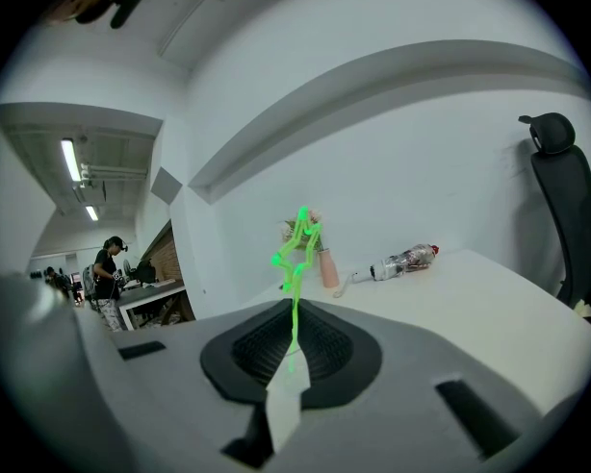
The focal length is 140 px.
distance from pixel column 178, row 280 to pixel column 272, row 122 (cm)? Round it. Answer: About 197 centimetres.
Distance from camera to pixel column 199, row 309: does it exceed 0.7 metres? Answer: Yes.
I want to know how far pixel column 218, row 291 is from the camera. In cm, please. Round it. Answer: About 90 centimetres.
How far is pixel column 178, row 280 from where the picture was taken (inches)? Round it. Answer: About 59 inches.
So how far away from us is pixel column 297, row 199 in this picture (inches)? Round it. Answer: About 25 inches.
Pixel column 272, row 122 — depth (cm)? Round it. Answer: About 55 centimetres.
